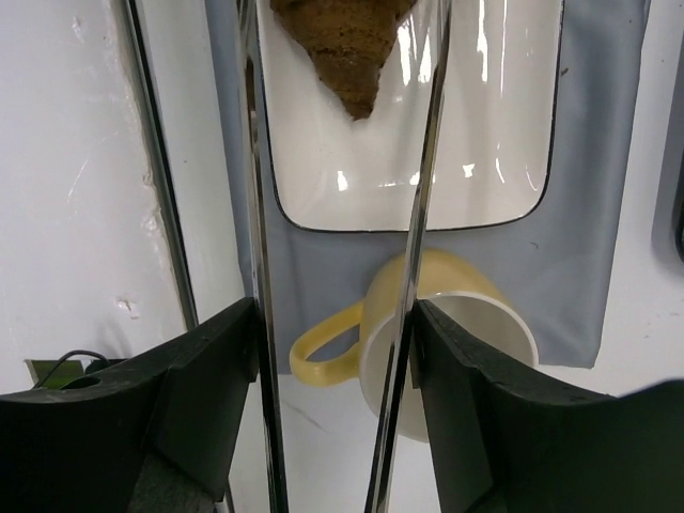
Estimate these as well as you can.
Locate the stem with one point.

I'd need a view that shows the stem, and this one doesn't.

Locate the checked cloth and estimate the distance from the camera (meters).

This image doesn't seem to have a checked cloth in it.

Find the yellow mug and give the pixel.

(x=481, y=321)

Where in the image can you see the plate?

(x=481, y=128)

